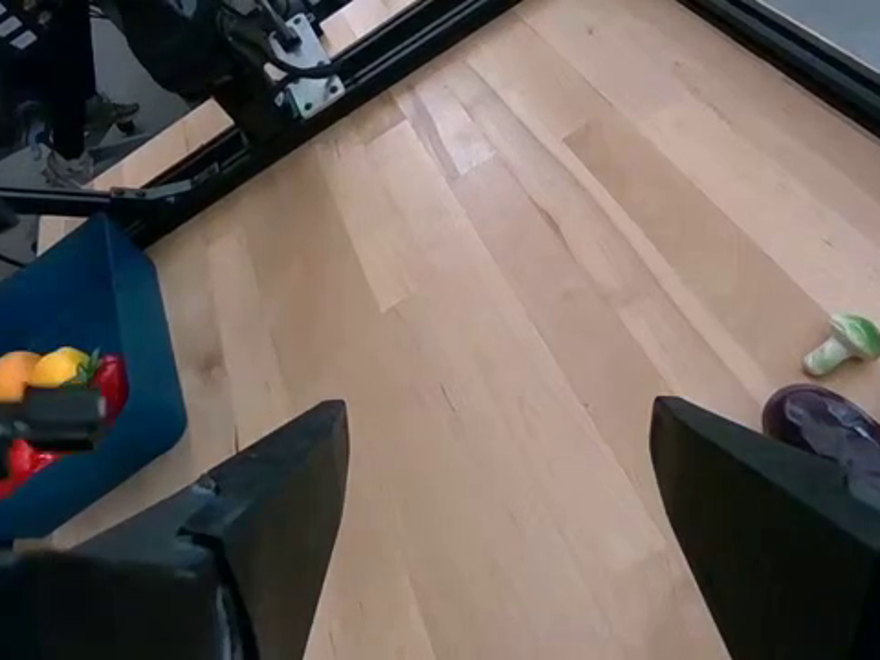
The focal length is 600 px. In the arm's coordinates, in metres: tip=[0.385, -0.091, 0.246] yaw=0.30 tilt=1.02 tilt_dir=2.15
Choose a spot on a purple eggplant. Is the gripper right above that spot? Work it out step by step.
Purple eggplant: at (851, 440)
Where the gripper would land: (649, 621)
Error right in the image ~ 0.104 m
Error up in the image ~ 0.062 m
Image right, in the arm's axes = (cos(yaw), sin(yaw)) = (cos(0.30), sin(0.30)) = (0.955, 0.296)
Image up, in the arm's axes = (-sin(yaw), cos(yaw)) = (-0.296, 0.955)
Move = error right * image right + error up * image up = 0.104 * (0.955, 0.296) + 0.062 * (-0.296, 0.955) = (0.081, 0.090) m
New position = tip + move = (0.385, -0.091) + (0.081, 0.090) = (0.466, -0.001) m
Length of the move = sqrt(0.081**2 + 0.090**2) = 0.121 m
Lined up (within 0.02 m)? 0.121 >= 0.02, so no
